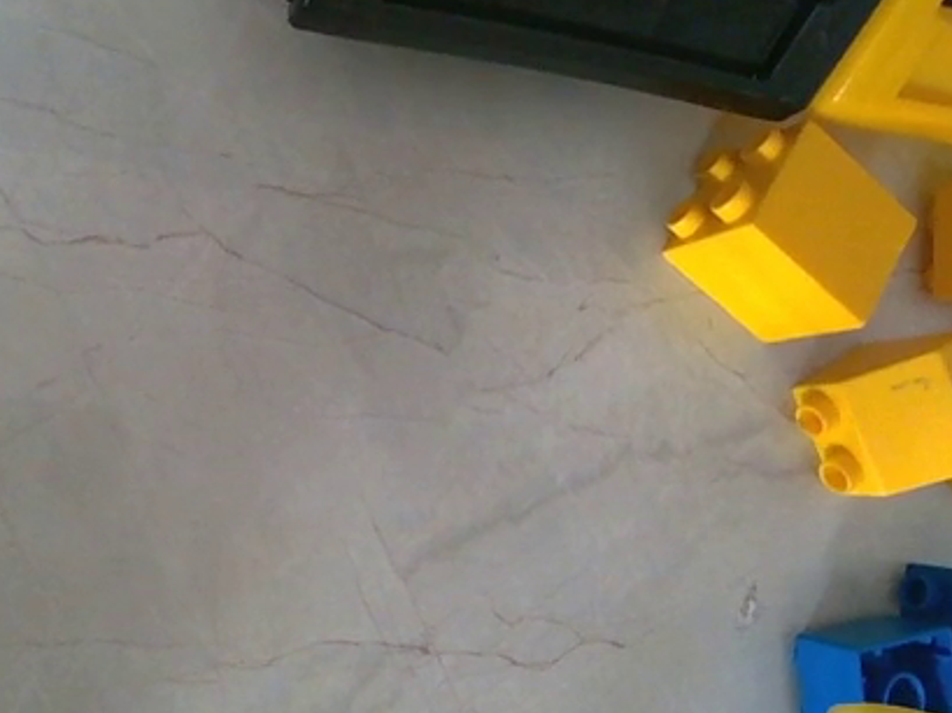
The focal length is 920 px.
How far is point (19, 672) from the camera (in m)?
0.178
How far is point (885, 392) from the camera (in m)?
0.221
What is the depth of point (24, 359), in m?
0.181
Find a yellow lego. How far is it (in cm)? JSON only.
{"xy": [790, 234], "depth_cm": 20.2}
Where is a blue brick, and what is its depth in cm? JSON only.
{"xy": [894, 662], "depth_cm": 22.1}
